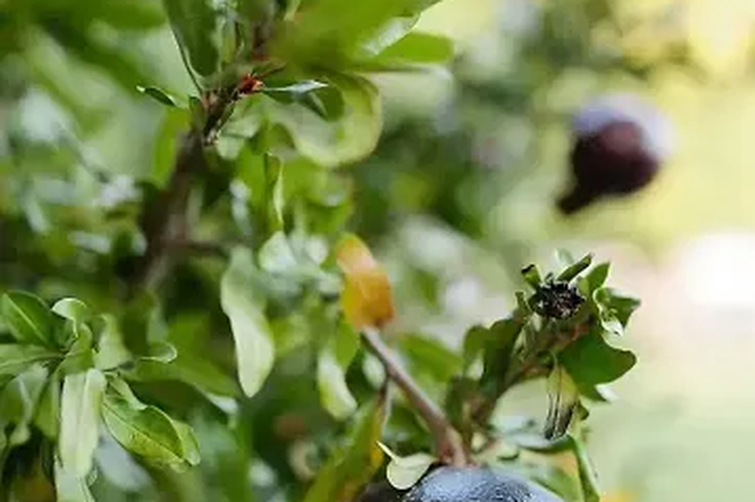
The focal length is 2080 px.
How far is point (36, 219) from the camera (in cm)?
72.2
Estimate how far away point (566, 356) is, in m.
0.593
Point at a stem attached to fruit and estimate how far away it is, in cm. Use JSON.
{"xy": [419, 404], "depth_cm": 63.3}
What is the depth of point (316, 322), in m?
0.691
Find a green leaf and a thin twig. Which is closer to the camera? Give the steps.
Green leaf: pixel (364, 15), depth ≈ 54.2 cm
Thin twig: pixel (177, 194), depth ≈ 66.3 cm
Comparison: 54.2 < 66.3
Closer to the camera: green leaf
